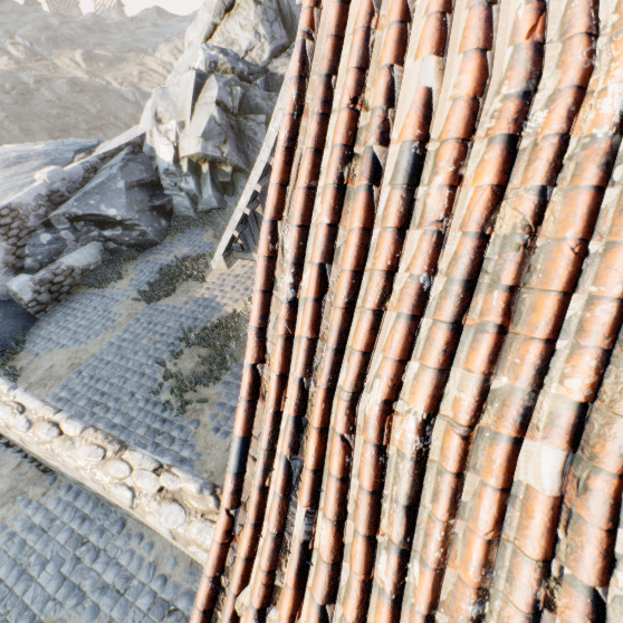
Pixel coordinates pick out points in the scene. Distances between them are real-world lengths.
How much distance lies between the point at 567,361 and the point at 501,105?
3.84 ft

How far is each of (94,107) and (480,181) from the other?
5387cm

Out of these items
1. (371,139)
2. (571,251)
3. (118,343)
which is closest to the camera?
(571,251)

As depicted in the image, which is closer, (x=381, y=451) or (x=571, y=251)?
(x=571, y=251)

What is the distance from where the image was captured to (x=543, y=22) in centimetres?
164

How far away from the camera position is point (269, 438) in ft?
6.80

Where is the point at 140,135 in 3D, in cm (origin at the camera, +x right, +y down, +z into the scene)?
(-711, -727, 1471)

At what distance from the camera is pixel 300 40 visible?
2.14 meters

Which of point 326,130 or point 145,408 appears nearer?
point 326,130

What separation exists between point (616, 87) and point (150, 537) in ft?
23.3

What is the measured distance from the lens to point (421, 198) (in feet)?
5.99

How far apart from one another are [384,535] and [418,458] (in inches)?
17.7

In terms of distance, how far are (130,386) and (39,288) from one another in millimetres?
5665

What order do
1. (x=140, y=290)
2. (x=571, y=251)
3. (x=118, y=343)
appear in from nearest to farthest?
(x=571, y=251)
(x=118, y=343)
(x=140, y=290)

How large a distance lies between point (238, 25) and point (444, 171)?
17009 mm

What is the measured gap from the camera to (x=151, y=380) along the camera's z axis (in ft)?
26.6

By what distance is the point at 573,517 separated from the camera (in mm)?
1486

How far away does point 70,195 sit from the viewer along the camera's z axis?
1219 cm

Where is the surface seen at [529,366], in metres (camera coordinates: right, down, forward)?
(0.91, 0.23, 1.52)

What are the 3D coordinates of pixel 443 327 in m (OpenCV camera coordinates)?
(0.61, 0.08, 1.68)

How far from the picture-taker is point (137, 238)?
42.5 feet

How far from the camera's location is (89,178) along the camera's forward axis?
12.9 meters

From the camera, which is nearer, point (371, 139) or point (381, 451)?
point (381, 451)
